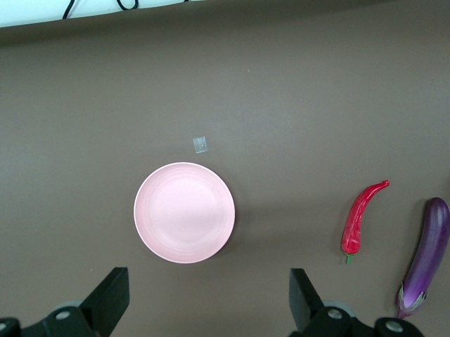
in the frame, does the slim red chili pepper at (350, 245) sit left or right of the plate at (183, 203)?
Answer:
right
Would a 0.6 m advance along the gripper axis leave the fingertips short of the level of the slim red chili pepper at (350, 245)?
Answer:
No.
